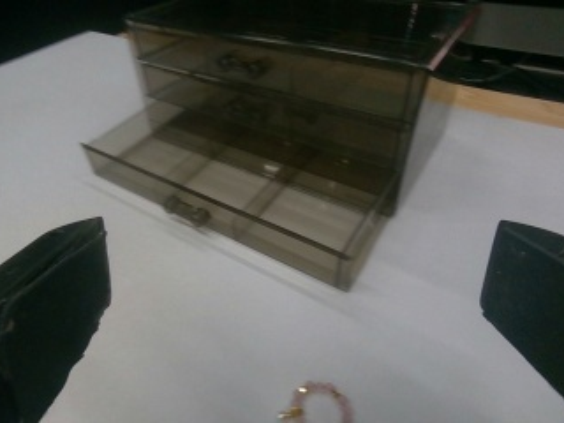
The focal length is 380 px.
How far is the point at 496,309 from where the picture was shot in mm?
86

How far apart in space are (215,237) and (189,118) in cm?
12.5

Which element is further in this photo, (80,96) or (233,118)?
(80,96)

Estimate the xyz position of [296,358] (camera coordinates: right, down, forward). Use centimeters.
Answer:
(0.7, 7.4, 19.4)

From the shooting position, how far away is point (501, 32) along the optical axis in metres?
1.500

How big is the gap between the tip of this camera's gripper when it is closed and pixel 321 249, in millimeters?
99

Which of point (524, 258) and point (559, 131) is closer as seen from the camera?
point (524, 258)

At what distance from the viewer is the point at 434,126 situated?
281mm

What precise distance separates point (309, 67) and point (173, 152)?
0.150 metres

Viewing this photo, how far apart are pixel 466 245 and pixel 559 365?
0.185 m

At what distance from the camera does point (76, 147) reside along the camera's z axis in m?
0.342

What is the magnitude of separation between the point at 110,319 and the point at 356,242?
0.483 feet

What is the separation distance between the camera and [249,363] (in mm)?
192

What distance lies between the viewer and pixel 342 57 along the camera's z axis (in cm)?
21.7

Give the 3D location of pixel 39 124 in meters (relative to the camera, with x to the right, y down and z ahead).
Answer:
(-0.251, -0.091, 0.378)

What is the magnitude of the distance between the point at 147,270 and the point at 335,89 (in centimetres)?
16.0

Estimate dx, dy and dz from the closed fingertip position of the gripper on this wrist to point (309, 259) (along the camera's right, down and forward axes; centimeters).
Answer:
(1.4, 2.1, 10.8)

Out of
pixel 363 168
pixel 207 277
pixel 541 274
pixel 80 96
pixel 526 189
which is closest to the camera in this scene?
pixel 541 274

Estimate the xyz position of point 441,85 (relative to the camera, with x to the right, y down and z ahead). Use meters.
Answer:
(0.096, -0.077, 0.239)

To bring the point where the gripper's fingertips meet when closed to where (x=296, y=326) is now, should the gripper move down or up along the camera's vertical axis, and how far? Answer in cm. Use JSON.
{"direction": "down", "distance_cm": 5.6}

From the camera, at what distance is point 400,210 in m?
0.272

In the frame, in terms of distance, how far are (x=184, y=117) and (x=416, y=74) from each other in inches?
7.85

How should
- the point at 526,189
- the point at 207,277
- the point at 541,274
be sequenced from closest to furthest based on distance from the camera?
the point at 541,274
the point at 207,277
the point at 526,189

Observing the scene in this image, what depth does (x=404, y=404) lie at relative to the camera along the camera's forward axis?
0.583ft

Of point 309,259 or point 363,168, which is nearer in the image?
point 309,259

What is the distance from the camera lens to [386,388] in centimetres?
18.3

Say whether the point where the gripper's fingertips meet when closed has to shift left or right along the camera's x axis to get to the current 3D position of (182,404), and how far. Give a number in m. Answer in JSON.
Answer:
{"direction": "left", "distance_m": 0.048}
